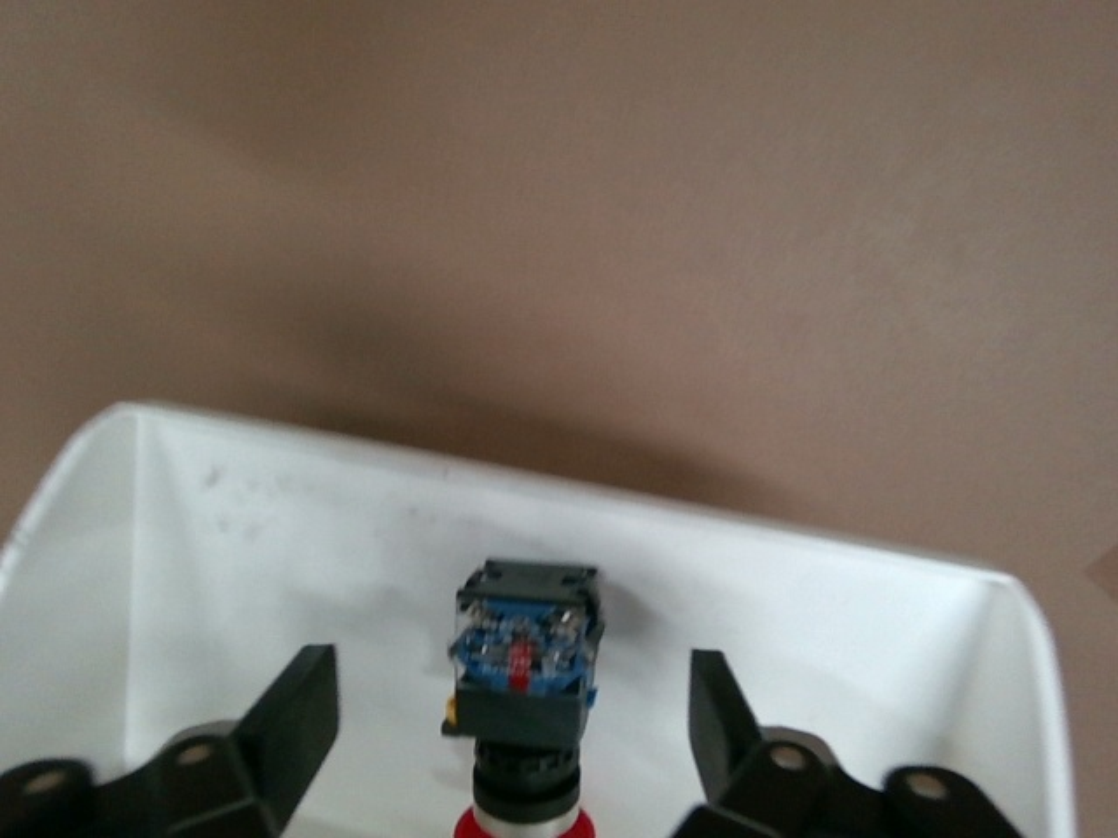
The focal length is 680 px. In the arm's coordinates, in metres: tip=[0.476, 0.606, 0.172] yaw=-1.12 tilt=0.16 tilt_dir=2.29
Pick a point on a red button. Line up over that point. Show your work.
Red button: at (524, 674)
Spot straight below the gripper: (528, 644)
Error right in the picture ≈ 0.000 m
Error up in the picture ≈ -0.007 m
Picture right, in the arm's axes = (cos(yaw), sin(yaw)) = (cos(-1.12), sin(-1.12)) = (0.436, -0.900)
Picture up, in the arm's axes = (-sin(yaw), cos(yaw)) = (0.900, 0.436)
Move = error right × picture right + error up × picture up = 0.000 × (0.436, -0.900) + (-0.007) × (0.900, 0.436) = (-0.006, -0.003) m
Goal = tip + move = (0.476, 0.606) + (-0.006, -0.003) = (0.470, 0.603) m
Length of the move = √((-0.006)² + (-0.003)²) = 0.007 m
Lined up to begin with (within 0.02 m)? 0.007 < 0.02, so yes
